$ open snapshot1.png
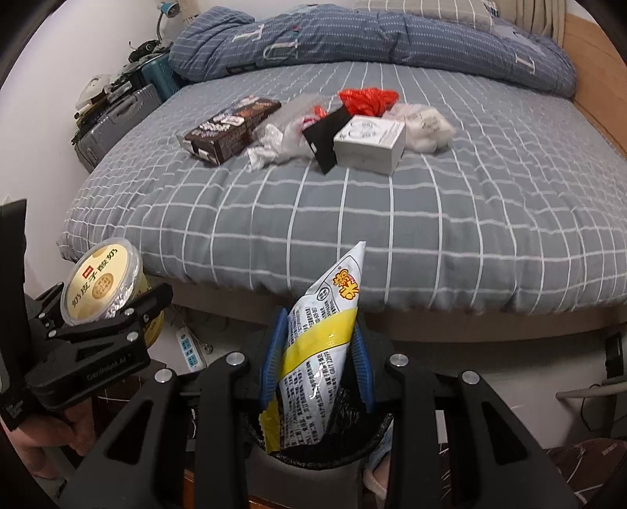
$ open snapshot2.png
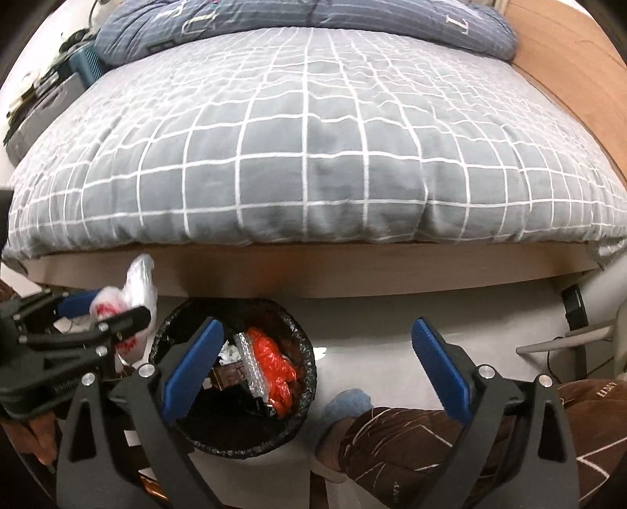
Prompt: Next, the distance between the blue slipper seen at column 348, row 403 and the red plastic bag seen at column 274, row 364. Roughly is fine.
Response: 9 in

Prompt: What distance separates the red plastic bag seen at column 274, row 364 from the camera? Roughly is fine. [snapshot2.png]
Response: 16 in

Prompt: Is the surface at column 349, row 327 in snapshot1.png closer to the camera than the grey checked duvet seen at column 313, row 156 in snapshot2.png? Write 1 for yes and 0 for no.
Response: 1

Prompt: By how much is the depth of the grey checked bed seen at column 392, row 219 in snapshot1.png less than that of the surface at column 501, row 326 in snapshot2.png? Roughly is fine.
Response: 15 in

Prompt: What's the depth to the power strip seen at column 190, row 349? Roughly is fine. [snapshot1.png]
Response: 26 in

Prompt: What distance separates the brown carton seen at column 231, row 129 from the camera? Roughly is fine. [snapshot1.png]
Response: 12 in

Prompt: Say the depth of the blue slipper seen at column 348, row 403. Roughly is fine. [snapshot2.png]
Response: 19 in

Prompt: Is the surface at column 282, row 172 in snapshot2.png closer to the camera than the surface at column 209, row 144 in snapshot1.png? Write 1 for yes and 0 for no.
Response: 1

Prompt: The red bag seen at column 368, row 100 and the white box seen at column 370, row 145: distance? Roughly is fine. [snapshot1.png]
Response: 5 in

